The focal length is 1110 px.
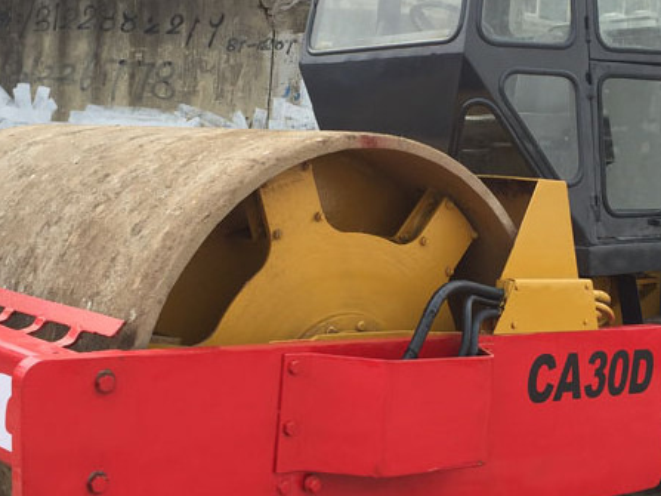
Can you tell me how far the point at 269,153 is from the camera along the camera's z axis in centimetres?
256

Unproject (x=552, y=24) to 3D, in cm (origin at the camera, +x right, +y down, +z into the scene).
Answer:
(70, -71, 347)

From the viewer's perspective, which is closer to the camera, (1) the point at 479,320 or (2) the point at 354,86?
(1) the point at 479,320

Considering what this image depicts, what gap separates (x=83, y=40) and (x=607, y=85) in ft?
22.9

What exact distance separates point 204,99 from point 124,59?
0.76 metres

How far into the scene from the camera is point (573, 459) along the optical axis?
3.00 m

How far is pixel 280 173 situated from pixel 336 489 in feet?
2.48

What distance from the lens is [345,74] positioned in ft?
12.5

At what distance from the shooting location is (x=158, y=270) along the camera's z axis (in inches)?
94.8

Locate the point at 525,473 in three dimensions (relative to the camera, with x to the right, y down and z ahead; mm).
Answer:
(514, 591, 2906)

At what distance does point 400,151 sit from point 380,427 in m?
0.69

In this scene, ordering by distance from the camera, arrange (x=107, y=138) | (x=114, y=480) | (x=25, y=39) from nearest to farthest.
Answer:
(x=114, y=480) < (x=107, y=138) < (x=25, y=39)

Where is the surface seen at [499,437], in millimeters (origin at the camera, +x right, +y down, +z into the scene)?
(433, 486, 2837)

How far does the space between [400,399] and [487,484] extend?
0.45m

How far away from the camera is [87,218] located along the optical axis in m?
2.75

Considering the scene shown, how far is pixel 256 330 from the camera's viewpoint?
272cm

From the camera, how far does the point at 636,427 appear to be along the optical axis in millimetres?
3147

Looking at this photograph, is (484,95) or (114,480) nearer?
(114,480)

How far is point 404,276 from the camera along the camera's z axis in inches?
116

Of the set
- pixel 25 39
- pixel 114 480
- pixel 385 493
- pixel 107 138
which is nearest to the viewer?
pixel 114 480

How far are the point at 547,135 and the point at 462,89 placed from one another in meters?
0.33

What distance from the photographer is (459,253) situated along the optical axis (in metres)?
3.05

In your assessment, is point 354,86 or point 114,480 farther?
point 354,86
